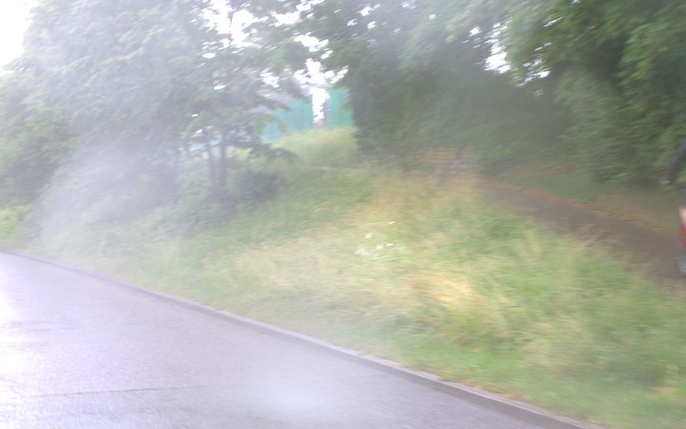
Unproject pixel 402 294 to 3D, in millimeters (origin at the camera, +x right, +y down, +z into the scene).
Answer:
(593, 797, 14108)

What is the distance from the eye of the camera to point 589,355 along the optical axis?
9.87 m

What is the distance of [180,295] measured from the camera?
2018 cm

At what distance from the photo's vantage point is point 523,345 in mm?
11237

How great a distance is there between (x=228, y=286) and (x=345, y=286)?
4833 mm

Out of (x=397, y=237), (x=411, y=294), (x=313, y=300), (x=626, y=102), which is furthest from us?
(x=626, y=102)

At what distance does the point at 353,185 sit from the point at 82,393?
16465mm

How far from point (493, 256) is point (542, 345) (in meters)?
2.83

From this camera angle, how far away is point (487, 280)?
42.2 ft

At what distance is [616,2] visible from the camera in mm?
19443

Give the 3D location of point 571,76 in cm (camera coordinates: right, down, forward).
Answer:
(431, -258, 2663)

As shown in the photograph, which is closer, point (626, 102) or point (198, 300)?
point (198, 300)

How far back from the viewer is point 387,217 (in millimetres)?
19488

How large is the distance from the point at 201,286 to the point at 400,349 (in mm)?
8721

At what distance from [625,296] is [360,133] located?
32.1 metres

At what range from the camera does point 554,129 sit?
2985cm

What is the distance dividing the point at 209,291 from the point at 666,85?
734 centimetres

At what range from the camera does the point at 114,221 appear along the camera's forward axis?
1524 inches

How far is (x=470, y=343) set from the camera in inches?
463

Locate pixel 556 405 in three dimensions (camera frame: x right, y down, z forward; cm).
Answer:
(136, 121, 900)

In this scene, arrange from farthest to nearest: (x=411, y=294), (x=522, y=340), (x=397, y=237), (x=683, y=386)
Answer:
1. (x=397, y=237)
2. (x=411, y=294)
3. (x=522, y=340)
4. (x=683, y=386)

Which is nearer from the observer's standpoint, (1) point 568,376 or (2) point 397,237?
(1) point 568,376

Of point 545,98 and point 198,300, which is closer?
point 198,300
